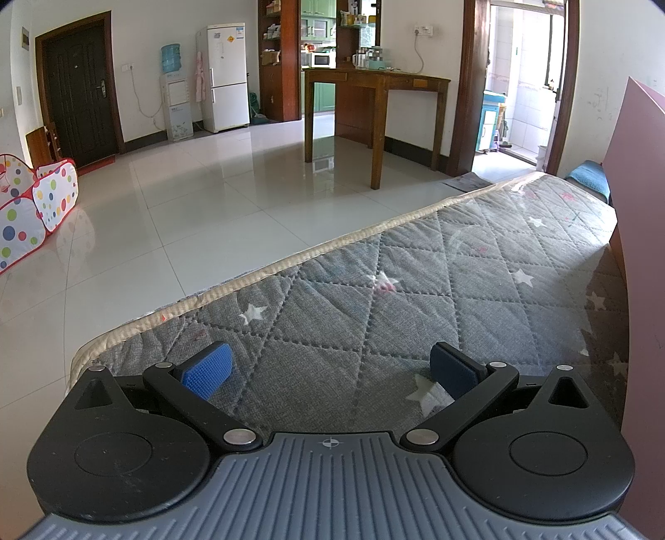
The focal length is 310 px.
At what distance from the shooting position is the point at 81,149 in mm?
2945

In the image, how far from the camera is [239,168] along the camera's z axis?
2.390 meters

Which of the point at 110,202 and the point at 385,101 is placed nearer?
the point at 385,101

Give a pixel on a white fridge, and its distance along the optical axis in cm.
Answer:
(226,79), 330.4 cm

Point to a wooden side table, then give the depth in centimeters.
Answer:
(379, 124), 168.6 centimeters

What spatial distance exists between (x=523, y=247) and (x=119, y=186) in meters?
3.047

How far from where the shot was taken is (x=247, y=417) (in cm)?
13.2

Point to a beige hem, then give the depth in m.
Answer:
[290,261], 0.224 m

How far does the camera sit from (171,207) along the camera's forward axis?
186.1cm

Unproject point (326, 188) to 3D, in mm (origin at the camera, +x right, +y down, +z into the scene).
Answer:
(-30, -593, 2026)

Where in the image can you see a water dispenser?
(174, 96)

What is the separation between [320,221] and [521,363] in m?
1.584

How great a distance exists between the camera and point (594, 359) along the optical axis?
0.483 ft

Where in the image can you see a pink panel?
(636,258)

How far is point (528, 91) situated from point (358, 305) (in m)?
4.483

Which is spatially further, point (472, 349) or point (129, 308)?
point (129, 308)

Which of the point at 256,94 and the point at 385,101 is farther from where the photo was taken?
the point at 256,94

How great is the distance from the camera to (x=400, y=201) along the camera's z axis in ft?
6.242

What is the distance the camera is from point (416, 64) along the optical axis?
206.6 centimetres

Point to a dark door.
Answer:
(79,83)

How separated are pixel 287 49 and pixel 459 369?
4.430 m

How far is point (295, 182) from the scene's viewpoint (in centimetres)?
212.2

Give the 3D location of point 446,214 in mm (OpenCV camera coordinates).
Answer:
(112, -62, 288)
